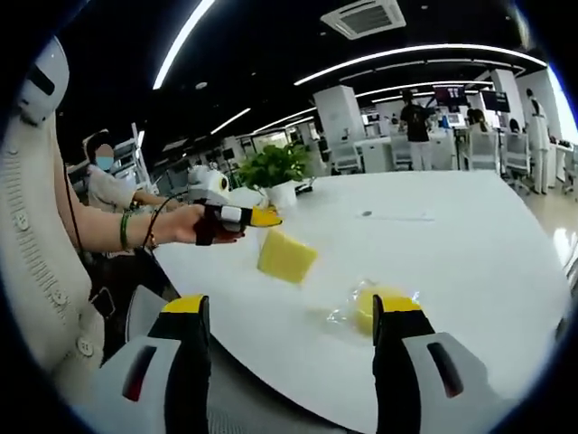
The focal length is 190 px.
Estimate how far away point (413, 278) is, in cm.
32.3
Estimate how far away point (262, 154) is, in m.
0.87
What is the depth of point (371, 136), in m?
5.22
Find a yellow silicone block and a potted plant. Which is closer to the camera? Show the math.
Yellow silicone block: pixel (285, 259), depth ≈ 30.2 cm
Potted plant: pixel (275, 167), depth ≈ 85.2 cm
Comparison: 30.2 < 85.2
Closer to the camera: yellow silicone block
